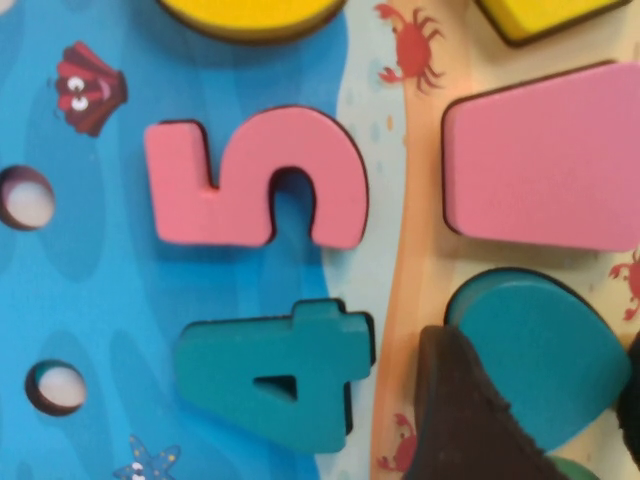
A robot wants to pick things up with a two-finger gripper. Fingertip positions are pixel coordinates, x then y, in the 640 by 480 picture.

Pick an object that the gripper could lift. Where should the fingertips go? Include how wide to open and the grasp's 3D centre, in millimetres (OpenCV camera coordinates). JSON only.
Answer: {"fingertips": [[68, 380], [491, 369]], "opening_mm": 87, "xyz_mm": [-9, 26, 125]}

